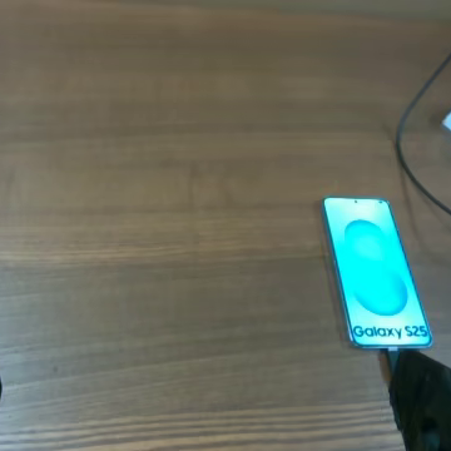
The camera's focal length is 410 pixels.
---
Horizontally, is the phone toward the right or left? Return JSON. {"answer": "right"}
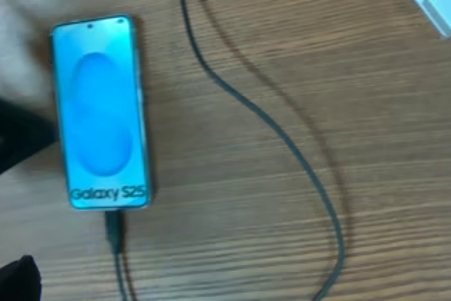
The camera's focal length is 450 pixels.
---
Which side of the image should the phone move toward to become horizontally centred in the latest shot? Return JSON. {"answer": "right"}
